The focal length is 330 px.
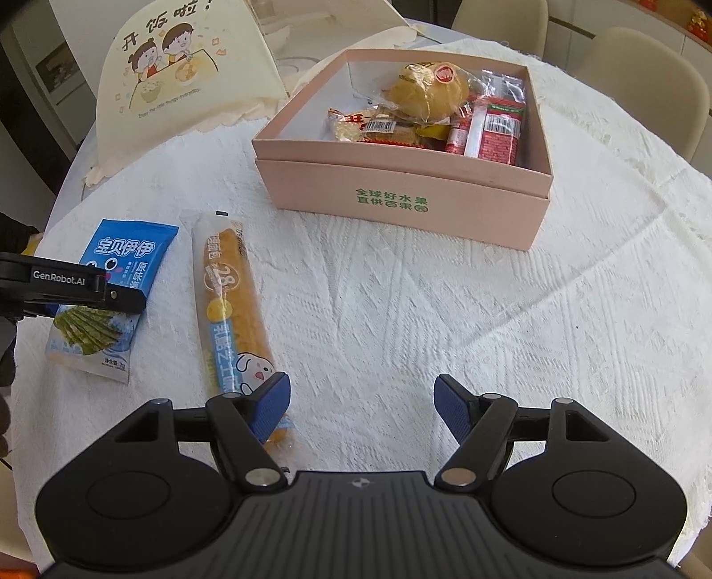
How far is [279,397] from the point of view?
113 mm

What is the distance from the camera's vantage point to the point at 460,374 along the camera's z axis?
17.7 cm

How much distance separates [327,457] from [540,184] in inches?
7.64

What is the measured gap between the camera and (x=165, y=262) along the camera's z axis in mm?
254

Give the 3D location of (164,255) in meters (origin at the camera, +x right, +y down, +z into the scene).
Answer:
(-0.175, -0.042, 0.258)

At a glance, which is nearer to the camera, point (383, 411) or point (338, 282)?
point (383, 411)

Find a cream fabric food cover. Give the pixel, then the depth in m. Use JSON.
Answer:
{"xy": [177, 67], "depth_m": 0.334}

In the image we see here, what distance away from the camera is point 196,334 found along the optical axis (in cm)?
21.3

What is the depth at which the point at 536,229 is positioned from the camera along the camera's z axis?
193 mm

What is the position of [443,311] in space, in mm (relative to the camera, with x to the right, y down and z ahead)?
(51, 5, 198)

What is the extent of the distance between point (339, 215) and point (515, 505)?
0.229 metres

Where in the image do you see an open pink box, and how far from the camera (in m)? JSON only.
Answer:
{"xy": [401, 201], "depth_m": 0.213}

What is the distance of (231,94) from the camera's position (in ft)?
1.171

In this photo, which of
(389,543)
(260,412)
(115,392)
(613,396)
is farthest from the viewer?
(115,392)

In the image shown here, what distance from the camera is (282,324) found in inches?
8.18

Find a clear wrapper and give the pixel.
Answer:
(231,290)

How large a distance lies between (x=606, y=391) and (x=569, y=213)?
14.6cm

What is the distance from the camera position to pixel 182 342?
0.690ft

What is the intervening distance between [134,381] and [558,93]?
568mm

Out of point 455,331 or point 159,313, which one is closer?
point 455,331
